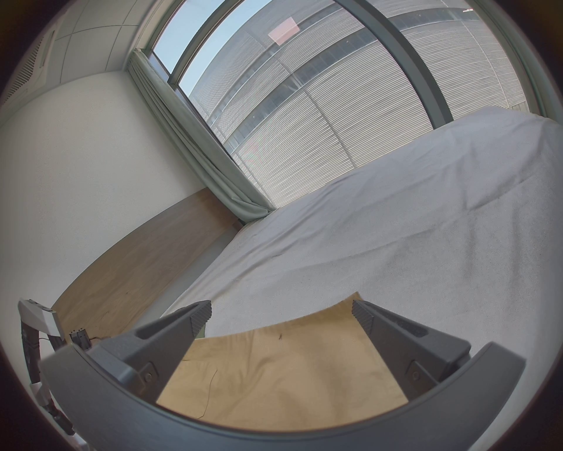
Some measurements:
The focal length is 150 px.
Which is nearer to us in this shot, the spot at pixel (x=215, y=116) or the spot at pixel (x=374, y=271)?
the spot at pixel (x=374, y=271)
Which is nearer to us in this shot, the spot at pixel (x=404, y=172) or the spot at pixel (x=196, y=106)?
the spot at pixel (x=404, y=172)
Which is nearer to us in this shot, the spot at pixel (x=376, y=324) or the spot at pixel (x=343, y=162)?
the spot at pixel (x=376, y=324)
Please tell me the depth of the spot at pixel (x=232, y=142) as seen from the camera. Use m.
1.07 m
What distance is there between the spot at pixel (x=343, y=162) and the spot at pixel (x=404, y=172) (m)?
0.52 m
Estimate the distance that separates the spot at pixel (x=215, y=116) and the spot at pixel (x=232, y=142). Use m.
0.28 m
